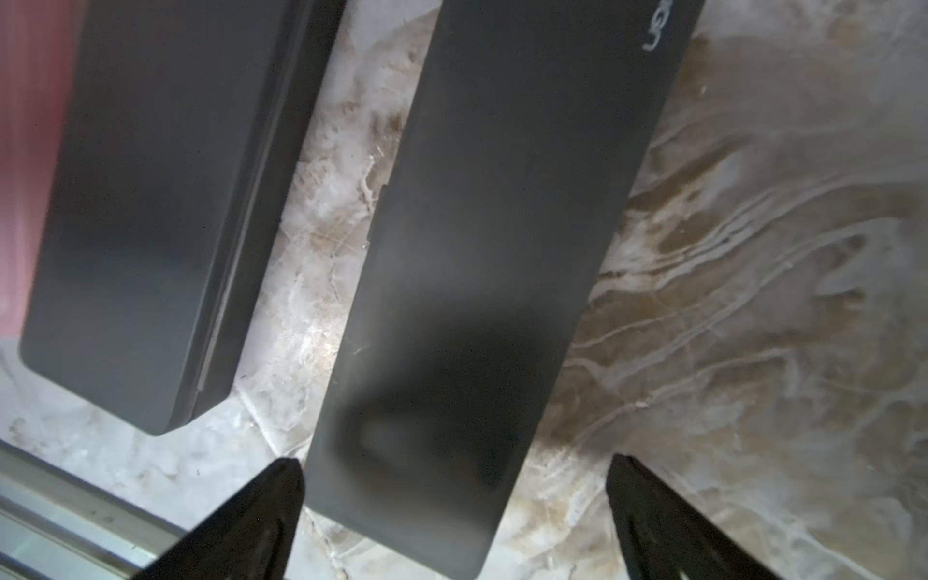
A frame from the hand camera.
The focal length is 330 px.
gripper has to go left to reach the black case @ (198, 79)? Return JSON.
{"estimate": true}
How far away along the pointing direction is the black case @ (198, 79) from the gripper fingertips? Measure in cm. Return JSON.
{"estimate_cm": 5.8}
